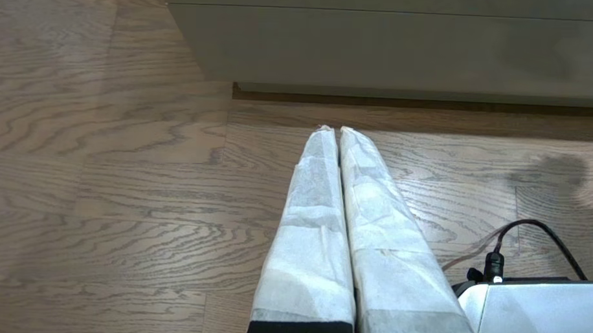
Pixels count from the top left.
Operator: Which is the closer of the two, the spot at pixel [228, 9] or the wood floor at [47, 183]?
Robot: the spot at pixel [228, 9]
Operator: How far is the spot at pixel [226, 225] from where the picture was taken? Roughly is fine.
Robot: 88 centimeters
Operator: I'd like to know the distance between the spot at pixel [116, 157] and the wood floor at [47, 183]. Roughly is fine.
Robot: 16 centimeters
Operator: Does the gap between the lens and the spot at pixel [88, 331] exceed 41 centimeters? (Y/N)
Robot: Y
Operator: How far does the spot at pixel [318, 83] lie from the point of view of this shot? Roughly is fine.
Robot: 84 centimeters
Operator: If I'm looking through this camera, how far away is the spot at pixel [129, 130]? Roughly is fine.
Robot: 94 centimeters
